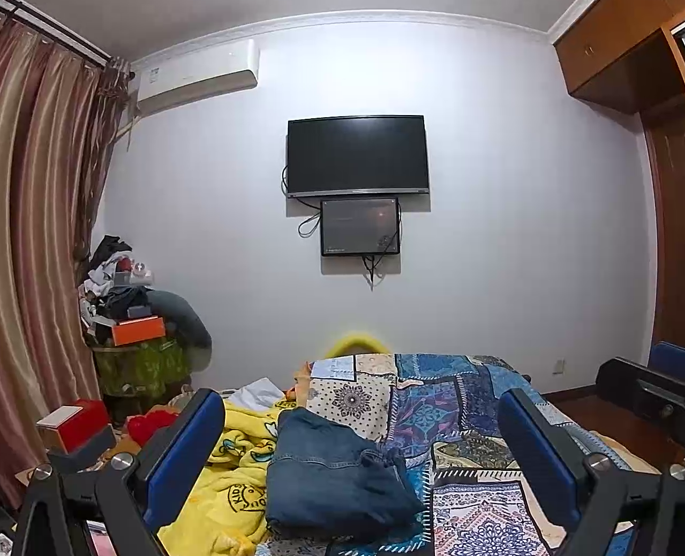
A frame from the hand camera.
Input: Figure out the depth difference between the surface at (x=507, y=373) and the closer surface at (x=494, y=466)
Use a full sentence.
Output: Relative to the camera, the surface at (x=507, y=373) is deeper than the surface at (x=494, y=466) by 0.465 m.
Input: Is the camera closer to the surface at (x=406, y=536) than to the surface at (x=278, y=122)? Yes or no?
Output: Yes.
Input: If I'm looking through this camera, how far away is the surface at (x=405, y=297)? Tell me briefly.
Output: The surface at (x=405, y=297) is at a depth of 1.673 m.
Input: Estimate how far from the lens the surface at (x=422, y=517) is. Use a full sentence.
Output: Along the camera's viewing axis, the surface at (x=422, y=517) is 0.404 m out.
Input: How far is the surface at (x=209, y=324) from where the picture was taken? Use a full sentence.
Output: From the viewpoint of this photo, the surface at (x=209, y=324) is 1.731 m away.
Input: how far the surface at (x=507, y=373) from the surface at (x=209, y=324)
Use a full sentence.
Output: Going straight from the surface at (x=507, y=373) to the surface at (x=209, y=324) covers 1.511 m.
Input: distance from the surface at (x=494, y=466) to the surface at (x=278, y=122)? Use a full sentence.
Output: Measured point to point, the surface at (x=494, y=466) and the surface at (x=278, y=122) are 1.793 m apart.
